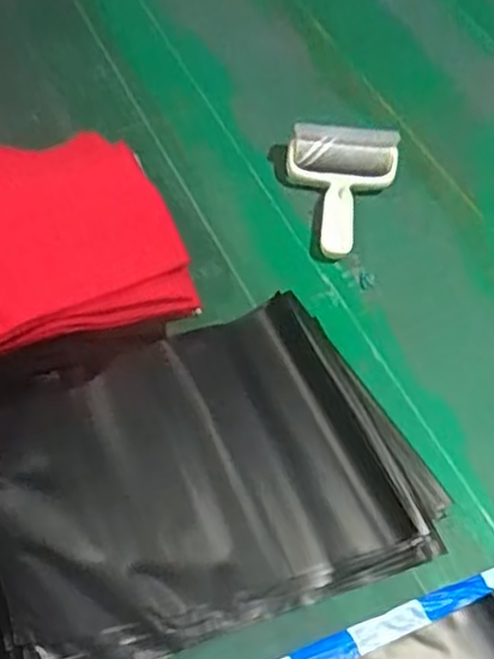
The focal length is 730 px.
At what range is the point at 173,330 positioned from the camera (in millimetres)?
724

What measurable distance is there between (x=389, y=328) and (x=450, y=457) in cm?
14.4

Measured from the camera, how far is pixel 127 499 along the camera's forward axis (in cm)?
60.3

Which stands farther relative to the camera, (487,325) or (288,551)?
(487,325)

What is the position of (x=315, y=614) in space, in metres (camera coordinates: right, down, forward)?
(0.054, 0.227, 0.563)

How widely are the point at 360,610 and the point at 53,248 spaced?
1.335ft

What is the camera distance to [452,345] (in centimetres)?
74.7

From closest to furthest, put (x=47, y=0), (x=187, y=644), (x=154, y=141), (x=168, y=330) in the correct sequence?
(x=187, y=644) < (x=168, y=330) < (x=154, y=141) < (x=47, y=0)

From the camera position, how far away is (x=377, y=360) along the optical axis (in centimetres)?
73.5

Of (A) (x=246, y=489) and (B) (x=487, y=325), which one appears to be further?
(B) (x=487, y=325)

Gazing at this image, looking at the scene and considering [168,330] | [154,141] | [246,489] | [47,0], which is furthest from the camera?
[47,0]

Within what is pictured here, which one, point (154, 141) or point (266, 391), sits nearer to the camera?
point (266, 391)

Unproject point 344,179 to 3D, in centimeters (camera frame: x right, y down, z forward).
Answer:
(10.1, -15.8, 83.7)

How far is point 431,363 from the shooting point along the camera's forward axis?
73.5 centimetres

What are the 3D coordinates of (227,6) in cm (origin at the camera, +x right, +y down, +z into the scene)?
(-4.1, -52.7, 129.5)

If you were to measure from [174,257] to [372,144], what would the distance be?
268 mm

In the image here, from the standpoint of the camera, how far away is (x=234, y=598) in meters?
0.562

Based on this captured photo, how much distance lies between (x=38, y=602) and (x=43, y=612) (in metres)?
0.010

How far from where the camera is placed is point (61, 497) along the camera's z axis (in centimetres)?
59.6

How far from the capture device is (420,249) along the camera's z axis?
0.801m

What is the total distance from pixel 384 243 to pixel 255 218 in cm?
13.8

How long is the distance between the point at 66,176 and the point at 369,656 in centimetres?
50.9

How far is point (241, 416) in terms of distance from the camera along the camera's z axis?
0.652 meters
